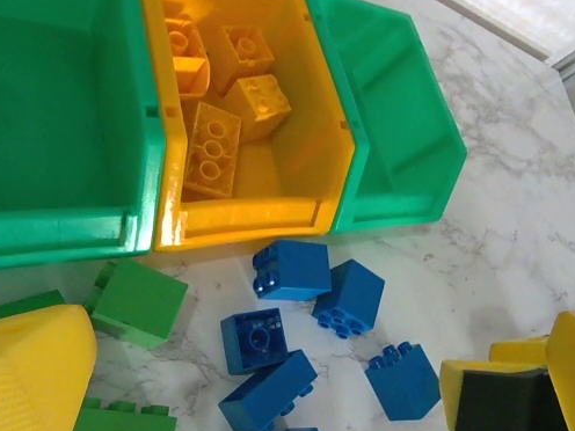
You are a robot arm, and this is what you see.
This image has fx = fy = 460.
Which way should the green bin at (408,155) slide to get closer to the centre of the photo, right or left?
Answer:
left
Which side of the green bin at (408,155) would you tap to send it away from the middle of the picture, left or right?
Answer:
left
